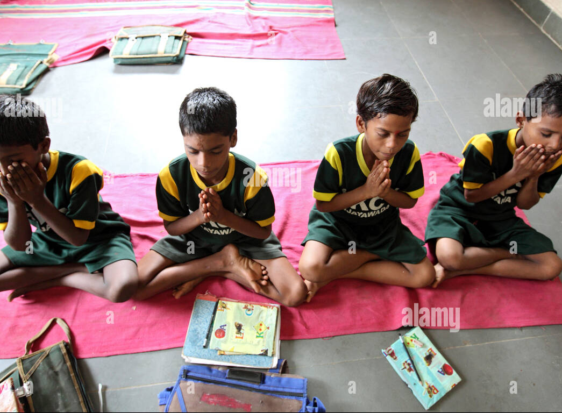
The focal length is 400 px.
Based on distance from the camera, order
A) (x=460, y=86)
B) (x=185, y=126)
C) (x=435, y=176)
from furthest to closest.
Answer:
(x=460, y=86)
(x=435, y=176)
(x=185, y=126)

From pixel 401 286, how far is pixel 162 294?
1042 mm

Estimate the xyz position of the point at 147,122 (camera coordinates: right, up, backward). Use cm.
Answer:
(-85, 53, -252)

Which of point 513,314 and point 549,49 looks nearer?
point 513,314

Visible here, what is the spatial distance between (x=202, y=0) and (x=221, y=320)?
3046mm

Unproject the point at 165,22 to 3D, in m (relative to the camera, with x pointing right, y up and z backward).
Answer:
(-0.95, 1.51, -3.25)

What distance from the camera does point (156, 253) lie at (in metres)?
1.69

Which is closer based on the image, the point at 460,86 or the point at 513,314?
the point at 513,314

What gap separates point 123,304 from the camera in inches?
66.0

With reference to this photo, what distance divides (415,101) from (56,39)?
2976 mm

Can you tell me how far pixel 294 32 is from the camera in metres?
3.27

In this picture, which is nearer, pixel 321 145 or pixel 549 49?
pixel 321 145

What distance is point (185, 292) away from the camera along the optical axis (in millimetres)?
1692

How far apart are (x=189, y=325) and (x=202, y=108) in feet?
2.85

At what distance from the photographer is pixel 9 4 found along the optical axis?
339cm

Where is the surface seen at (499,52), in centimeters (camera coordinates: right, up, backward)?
(173, 122, -318)

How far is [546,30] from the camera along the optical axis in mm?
3364

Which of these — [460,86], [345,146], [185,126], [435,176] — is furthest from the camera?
[460,86]

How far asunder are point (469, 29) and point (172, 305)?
10.8ft

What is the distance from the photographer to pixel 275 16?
341 centimetres

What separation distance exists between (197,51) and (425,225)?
215 cm

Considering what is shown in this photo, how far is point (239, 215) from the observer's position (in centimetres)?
156

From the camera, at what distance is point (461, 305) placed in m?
1.73
